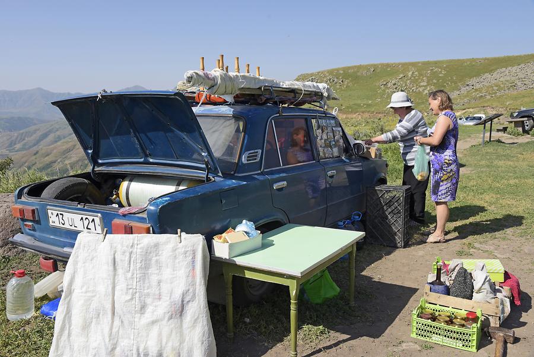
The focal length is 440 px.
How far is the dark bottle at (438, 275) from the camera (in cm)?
416.0
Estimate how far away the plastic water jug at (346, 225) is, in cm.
554.7
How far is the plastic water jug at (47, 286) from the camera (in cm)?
447.3
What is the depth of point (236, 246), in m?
3.426
